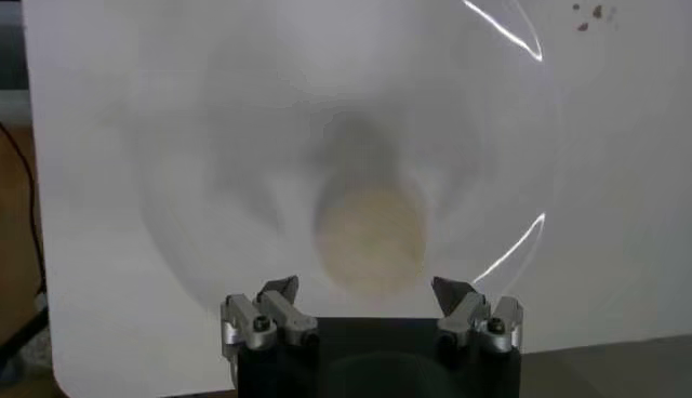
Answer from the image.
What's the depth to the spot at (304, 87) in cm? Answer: About 27.0 cm.
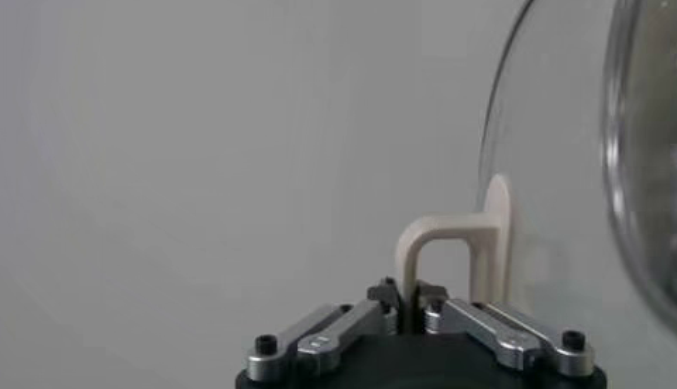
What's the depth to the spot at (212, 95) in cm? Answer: About 60.0 cm.
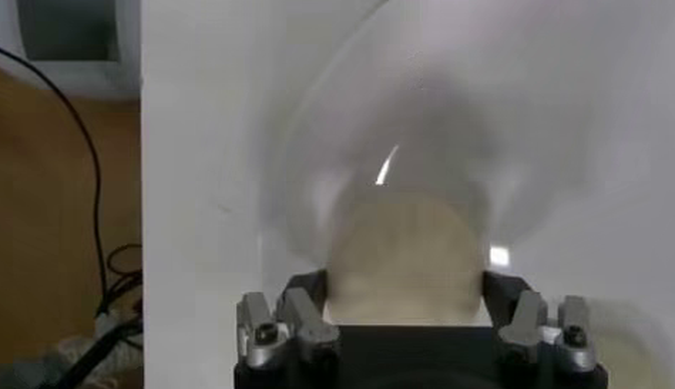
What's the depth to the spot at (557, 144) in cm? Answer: About 22.8 cm.
